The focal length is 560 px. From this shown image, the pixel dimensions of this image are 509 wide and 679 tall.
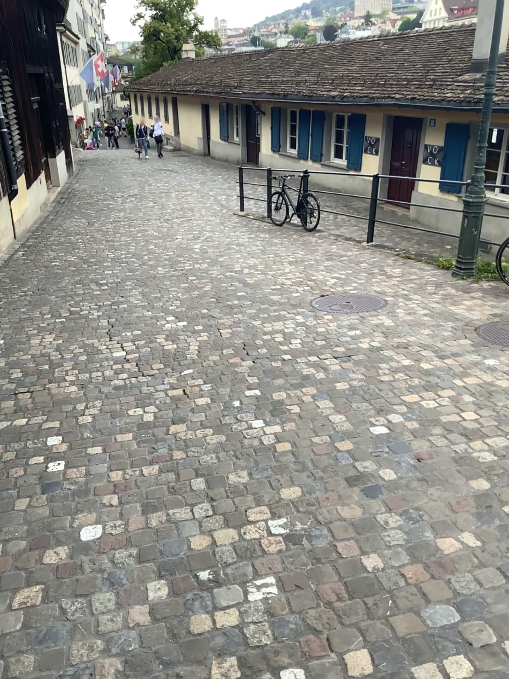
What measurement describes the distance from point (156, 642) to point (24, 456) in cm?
153

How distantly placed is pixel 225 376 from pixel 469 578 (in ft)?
7.29

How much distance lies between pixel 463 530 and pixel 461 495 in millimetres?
235

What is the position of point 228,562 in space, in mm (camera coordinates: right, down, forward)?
(-96, 866, 2117)

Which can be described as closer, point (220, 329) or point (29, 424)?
point (29, 424)

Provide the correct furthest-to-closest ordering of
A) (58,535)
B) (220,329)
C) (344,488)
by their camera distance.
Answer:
(220,329) → (344,488) → (58,535)

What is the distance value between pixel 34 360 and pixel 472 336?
3.36m

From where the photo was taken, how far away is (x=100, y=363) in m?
4.19

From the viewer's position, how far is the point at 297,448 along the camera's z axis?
9.59ft

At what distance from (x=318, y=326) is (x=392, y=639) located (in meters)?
3.23

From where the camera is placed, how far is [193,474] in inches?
108

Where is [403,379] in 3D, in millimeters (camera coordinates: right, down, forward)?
(981, 310, 3691)

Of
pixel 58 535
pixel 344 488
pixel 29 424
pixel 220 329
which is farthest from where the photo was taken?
pixel 220 329

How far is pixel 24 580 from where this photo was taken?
2.07 meters

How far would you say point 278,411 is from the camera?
132 inches

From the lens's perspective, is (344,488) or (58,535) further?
(344,488)

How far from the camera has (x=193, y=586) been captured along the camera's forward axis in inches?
79.1

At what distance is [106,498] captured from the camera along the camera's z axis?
8.43 ft

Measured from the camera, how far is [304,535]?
2.24 metres

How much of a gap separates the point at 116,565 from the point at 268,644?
688 millimetres

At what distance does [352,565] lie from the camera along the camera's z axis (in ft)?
6.78

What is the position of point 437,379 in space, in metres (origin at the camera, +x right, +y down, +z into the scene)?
(1.19, 0.31, 3.65)
